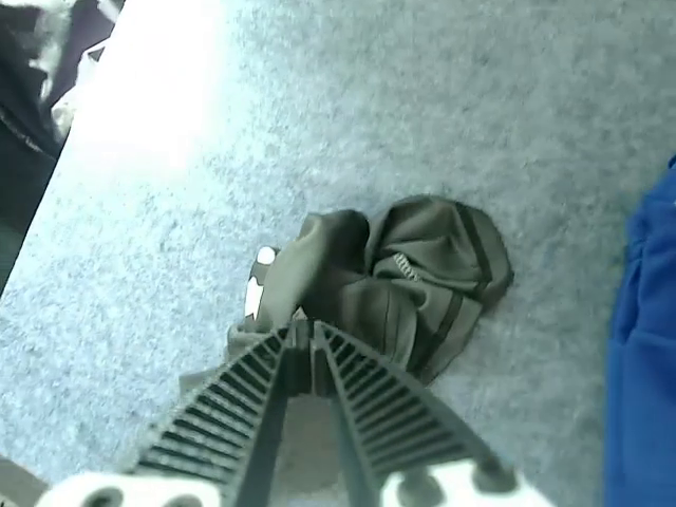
Does the spot at (500, 245) appear closer to the camera than the blue shirt @ (644, 370) in this picture? Answer yes or no.
no

Find the distance between the olive shirt @ (413, 280) and the camera.
291 mm, roughly.

What's the depth of the spot at (565, 224) in this frame?
Close to 295 mm.

What's the distance to the spot at (393, 282) from the camera position?
It's 279 mm away.

What's the range from the camera to the spot at (409, 335)?
Estimated at 275 mm.

Compare the depth of the spot at (605, 120) and the spot at (617, 459). Which is farther?
The more distant is the spot at (605, 120).

I want to know how far the spot at (551, 479) is from the camera.
273 mm, roughly.

